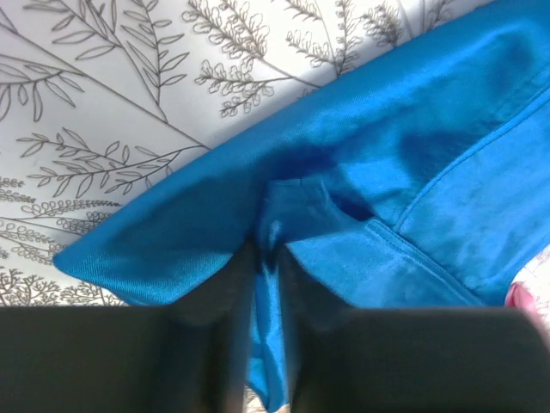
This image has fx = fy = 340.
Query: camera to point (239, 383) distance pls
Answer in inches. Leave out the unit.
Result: 3.3
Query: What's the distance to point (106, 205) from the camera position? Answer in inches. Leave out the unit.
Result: 4.5
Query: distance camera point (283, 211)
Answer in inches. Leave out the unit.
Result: 5.3
